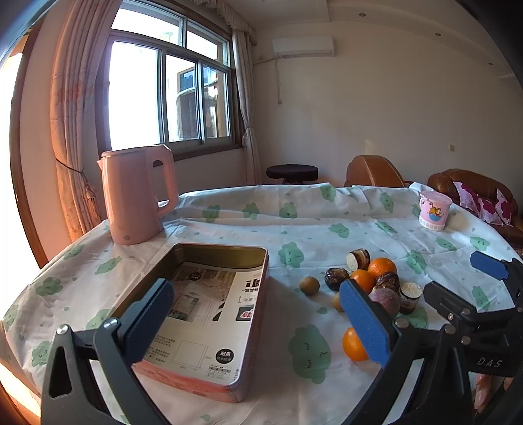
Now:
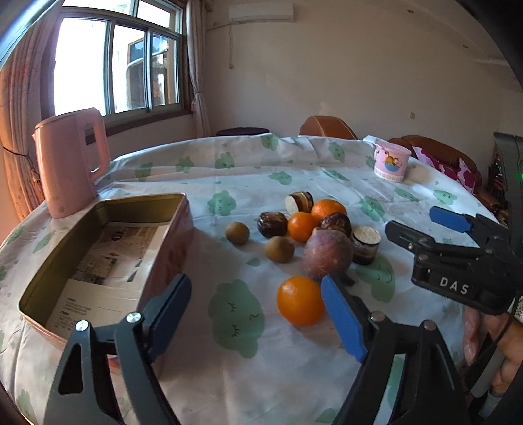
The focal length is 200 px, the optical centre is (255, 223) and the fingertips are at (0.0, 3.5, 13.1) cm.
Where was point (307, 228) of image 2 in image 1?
[366, 284]
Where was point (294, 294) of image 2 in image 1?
[358, 339]
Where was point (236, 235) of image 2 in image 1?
[309, 288]
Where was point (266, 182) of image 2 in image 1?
[327, 235]
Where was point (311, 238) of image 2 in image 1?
[370, 295]
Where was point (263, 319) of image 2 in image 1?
[330, 355]
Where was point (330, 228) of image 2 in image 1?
[384, 285]
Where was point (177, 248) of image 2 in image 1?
[263, 298]
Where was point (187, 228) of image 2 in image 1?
[266, 278]
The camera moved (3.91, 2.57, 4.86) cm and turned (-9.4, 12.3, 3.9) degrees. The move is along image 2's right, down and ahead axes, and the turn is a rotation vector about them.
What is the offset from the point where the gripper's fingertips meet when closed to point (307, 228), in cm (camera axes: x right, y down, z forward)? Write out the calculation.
Same point in image 1: (366, 284)
Lens distortion: too large to triangulate
Estimated depth ~ 20.8 cm
Right of the camera = (x - centre x) * depth / focal length = (307 - 255) * 20.8 / 200 = 5.4 cm
Down from the camera = (y - centre y) * depth / focal length = (228 - 223) * 20.8 / 200 = 0.5 cm
From the fingertips = (right, down, depth) - fingertips = (5.4, 0.5, 20.8) - (0.0, 3.5, 13.1) = (5.4, -3.0, 7.7) cm
Would closing now pinch that exact spot? no
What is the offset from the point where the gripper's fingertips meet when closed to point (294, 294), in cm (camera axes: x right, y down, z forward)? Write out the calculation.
Same point in image 1: (358, 339)
Lens distortion: too large to triangulate
Estimated depth ~ 13.0 cm
Right of the camera ~ 2.7 cm
Down from the camera ~ 4.9 cm
From the fingertips = (right, down, depth) - fingertips = (2.7, 4.9, 13.0) - (0.0, 3.5, 13.1) = (2.7, 1.4, -0.1) cm
Would closing now pinch that exact spot? maybe
